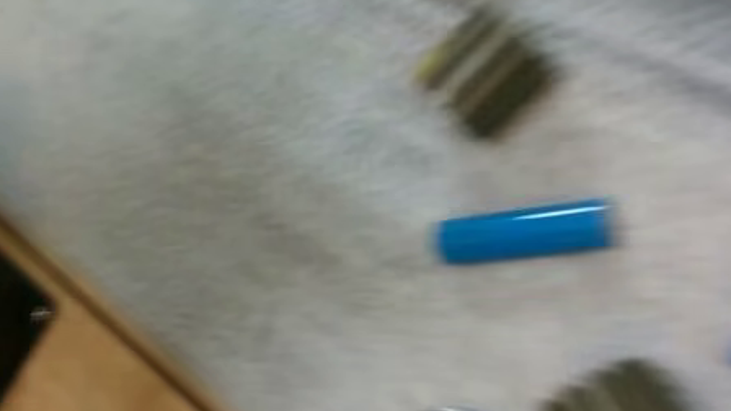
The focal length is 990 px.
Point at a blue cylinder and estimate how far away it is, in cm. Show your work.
Location: (573, 227)
Edge pixels: (438, 244), (611, 221)
Size in the image = sqrt((611 - 438)^2 + (244 - 221)^2) = 175 px
Actual size ≈ 6.4 cm
Depth = focal length * actual size / size in the image = 990 * 6.4 / 175 = 36.2 cm
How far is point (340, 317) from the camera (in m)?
0.422
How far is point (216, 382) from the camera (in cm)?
45.0
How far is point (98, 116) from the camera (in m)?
0.547
